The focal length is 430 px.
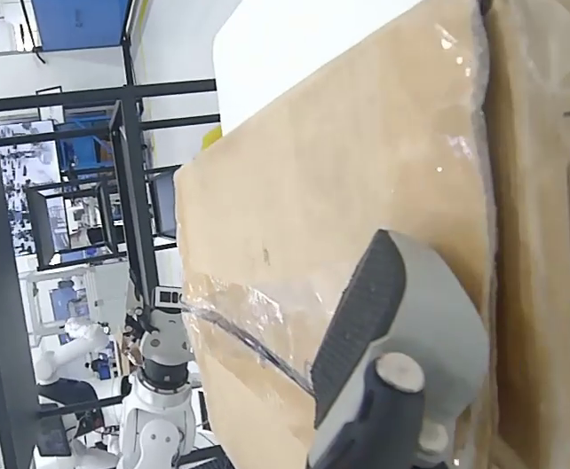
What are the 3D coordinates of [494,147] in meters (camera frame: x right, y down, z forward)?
(0.048, -0.020, 0.114)

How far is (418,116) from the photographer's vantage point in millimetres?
116

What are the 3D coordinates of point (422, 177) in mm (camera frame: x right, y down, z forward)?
(33, -13, 117)

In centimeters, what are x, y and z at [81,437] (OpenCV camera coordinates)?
(-76.6, 79.9, 152.2)

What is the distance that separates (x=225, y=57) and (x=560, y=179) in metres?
0.643

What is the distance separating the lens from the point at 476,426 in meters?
0.112

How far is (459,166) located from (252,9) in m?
0.538

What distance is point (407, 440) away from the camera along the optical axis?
77 millimetres

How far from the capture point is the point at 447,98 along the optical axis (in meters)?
0.113

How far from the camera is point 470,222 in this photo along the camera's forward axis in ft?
0.370

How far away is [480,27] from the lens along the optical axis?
0.106m

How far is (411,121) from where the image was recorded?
117mm

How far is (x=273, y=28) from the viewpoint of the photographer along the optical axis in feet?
1.702

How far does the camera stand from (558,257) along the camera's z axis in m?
0.115
